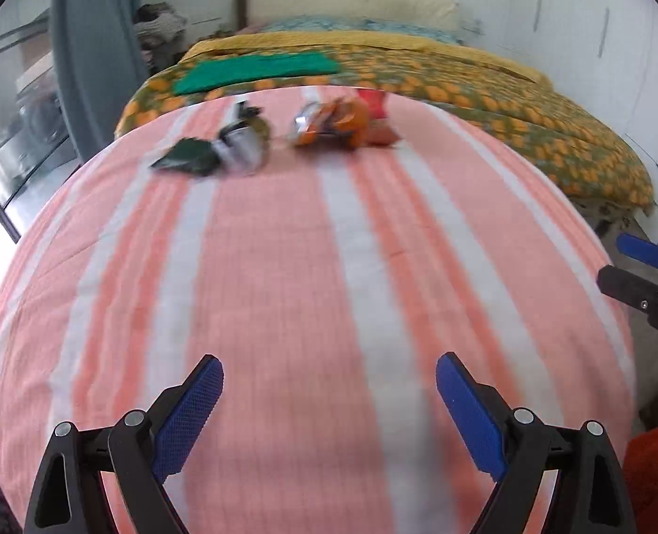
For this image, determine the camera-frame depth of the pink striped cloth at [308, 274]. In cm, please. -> ~16.6 centimeters.
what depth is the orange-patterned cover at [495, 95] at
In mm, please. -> ~513 millimeters.
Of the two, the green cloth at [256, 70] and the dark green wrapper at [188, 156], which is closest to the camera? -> The dark green wrapper.
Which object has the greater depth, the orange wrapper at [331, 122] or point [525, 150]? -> Point [525, 150].
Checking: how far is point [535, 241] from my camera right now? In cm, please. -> ~19.5 centimeters.
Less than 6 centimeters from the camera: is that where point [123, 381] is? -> No.
